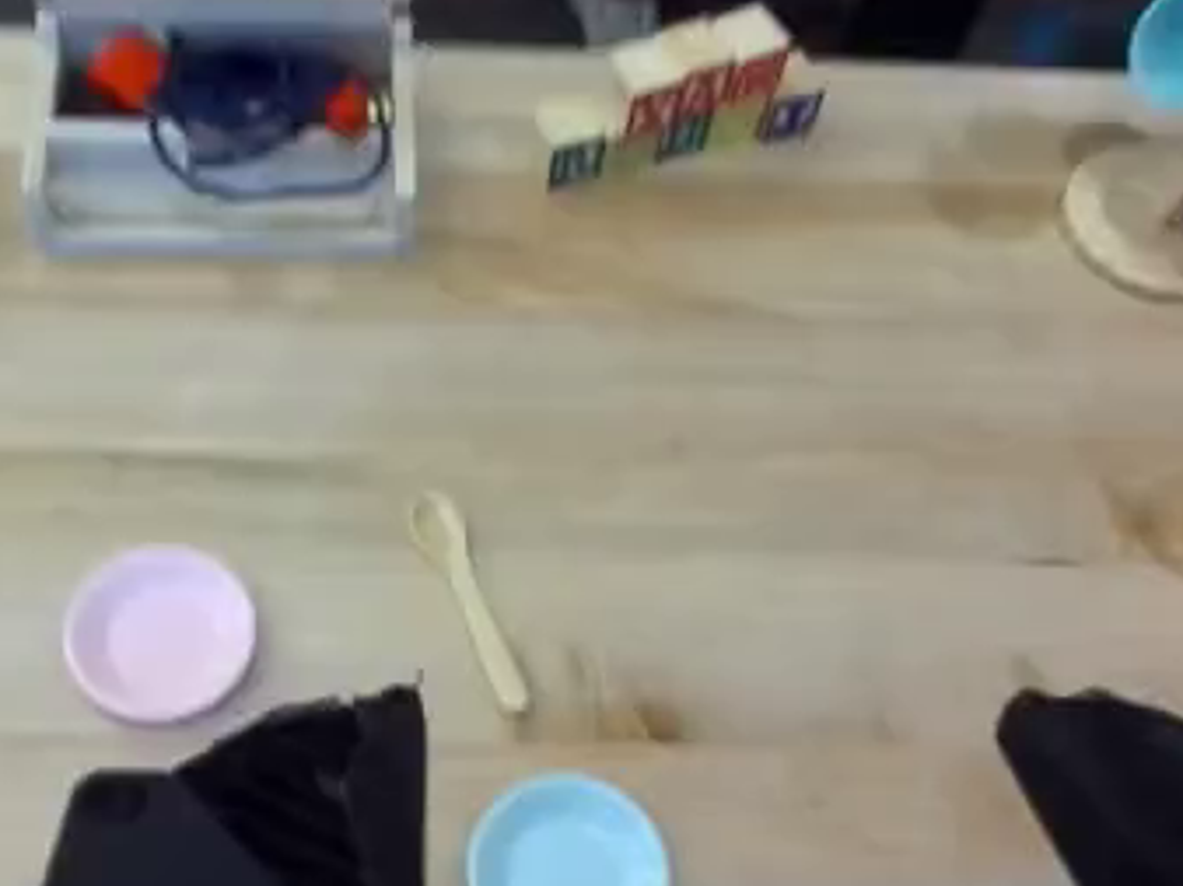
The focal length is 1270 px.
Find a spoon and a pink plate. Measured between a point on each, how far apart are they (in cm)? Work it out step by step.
Spoon: pixel (432, 513), depth: about 57.6 cm
Pink plate: pixel (162, 618), depth: about 54.4 cm
Difference across the image: about 12.5 cm
Depth difference = 57.6 - 54.4 = 3.2 cm
Total distance = sqrt(difference across the image^2 + depth difference^2) = sqrt(12.5^2 + 3.2^2) = 12.9 cm
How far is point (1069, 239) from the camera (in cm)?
66.0
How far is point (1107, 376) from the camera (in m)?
0.625
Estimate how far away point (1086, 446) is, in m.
0.607
